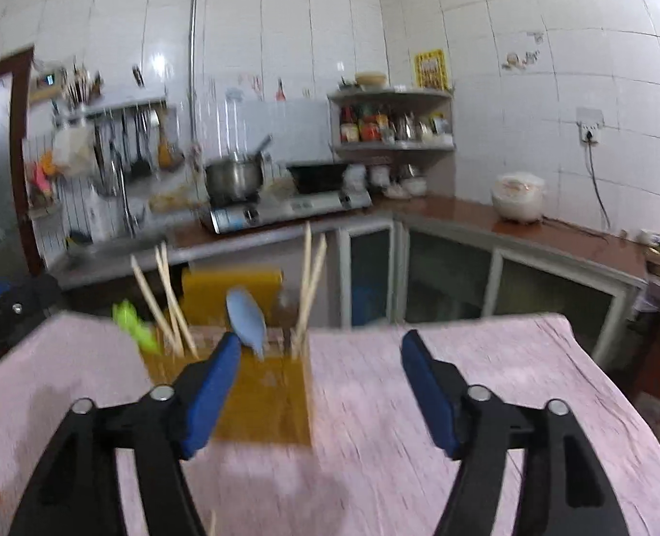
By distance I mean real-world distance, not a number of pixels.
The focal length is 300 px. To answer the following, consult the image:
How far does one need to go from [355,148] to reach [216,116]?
0.82 metres

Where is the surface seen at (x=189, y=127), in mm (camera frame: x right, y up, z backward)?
(-695, 694, -1230)

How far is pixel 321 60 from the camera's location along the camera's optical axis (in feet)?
4.93

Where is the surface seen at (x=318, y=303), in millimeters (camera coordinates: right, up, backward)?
(-53, -163, -1345)

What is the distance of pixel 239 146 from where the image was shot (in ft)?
4.65

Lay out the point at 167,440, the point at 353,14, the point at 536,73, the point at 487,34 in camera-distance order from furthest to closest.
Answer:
the point at 353,14, the point at 487,34, the point at 536,73, the point at 167,440

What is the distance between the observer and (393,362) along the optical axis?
387 mm

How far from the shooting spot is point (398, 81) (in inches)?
68.58

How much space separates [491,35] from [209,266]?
1832 mm

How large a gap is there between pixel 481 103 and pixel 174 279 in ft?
5.74

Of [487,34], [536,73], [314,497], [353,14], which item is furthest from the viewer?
[353,14]

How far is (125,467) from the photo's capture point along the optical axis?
8.08 inches

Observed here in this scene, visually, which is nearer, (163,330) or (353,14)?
(163,330)

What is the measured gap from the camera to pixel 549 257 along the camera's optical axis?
0.76 m

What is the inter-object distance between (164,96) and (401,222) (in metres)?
1.27

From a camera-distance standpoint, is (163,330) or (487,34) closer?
(163,330)

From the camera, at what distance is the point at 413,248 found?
1.35 metres

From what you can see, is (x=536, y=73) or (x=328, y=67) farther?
(x=328, y=67)

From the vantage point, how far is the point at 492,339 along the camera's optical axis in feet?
1.34

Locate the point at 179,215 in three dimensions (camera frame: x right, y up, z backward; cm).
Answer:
(-75.3, 26.0, -133.6)

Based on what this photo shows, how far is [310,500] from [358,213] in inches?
45.56

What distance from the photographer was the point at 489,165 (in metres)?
1.40

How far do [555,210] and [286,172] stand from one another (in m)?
1.48
